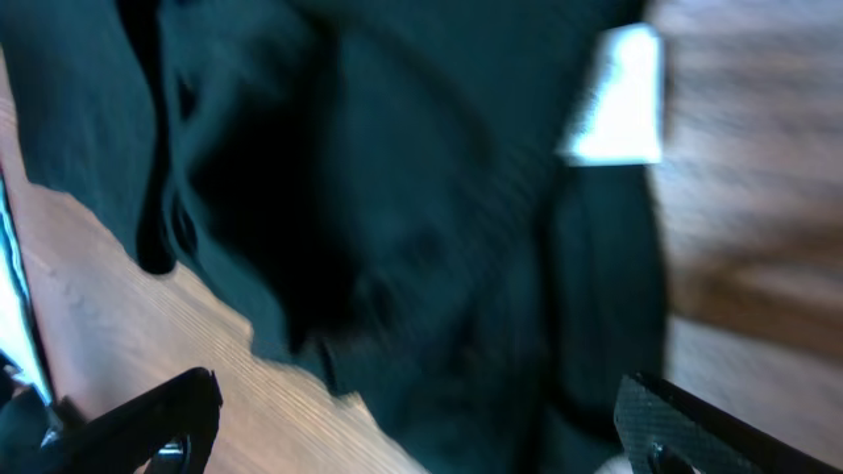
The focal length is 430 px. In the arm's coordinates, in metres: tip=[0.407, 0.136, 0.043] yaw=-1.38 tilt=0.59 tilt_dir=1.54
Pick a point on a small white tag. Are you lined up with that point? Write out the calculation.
Small white tag: at (613, 133)
Going straight down, the gripper lands at: (485, 324)
Offset right in the picture: about 0.026 m
Offset up in the picture: about 0.055 m
Picture right, in the arm's axes = (cos(yaw), sin(yaw)) = (cos(-1.38), sin(-1.38)) = (0.190, -0.982)
Picture up, in the arm's axes = (-sin(yaw), cos(yaw)) = (0.982, 0.190)
Move = offset right * picture right + offset up * picture up = 0.026 * (0.190, -0.982) + 0.055 * (0.982, 0.190) = (0.059, -0.015) m
Target = tip + move = (0.407, 0.136) + (0.059, -0.015) = (0.466, 0.121) m
Distance to move = sqrt(0.059^2 + (-0.015)^2) = 0.061 m
Lined up (within 0.02 m)? 0.061 >= 0.02, so no
